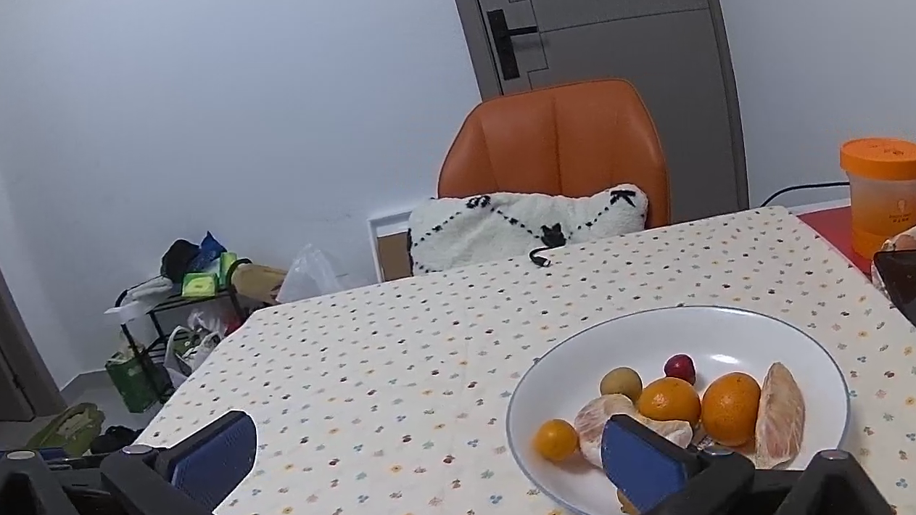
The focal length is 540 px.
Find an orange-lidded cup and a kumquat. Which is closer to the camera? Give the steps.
Orange-lidded cup: pixel (883, 196), depth ≈ 36.2 cm
Kumquat: pixel (556, 437), depth ≈ 28.5 cm
Depths: 28.5 < 36.2
Closer to the camera: kumquat
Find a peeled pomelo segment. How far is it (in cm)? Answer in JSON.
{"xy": [781, 414], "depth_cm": 23.8}
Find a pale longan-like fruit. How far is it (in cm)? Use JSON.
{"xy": [621, 383], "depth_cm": 32.1}
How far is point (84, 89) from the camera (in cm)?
183.1
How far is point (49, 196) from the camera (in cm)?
205.0
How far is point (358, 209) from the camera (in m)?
1.91
